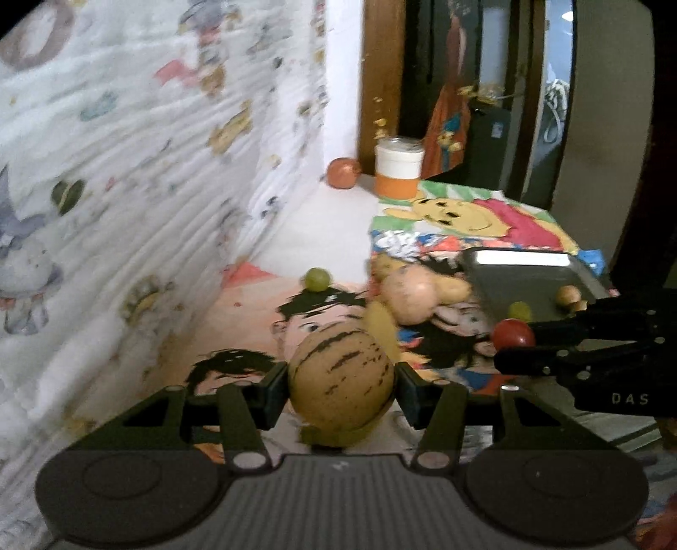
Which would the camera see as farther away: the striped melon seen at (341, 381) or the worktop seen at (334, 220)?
The worktop
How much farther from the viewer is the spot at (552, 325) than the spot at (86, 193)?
8.6 cm
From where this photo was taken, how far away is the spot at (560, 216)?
135.0 cm
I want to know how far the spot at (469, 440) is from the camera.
18.3 cm
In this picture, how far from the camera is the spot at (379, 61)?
48.1 cm
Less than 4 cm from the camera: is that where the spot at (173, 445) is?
No
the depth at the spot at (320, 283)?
30.8 cm
